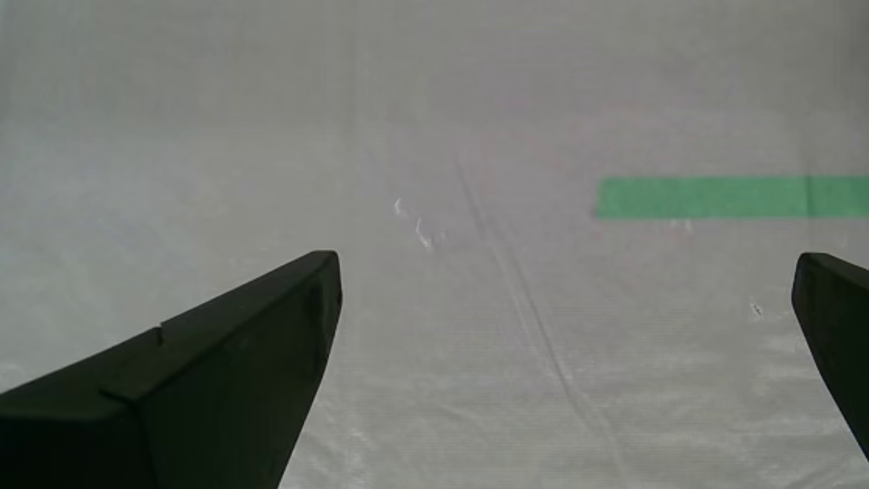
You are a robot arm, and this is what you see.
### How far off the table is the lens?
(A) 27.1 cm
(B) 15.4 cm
(A)

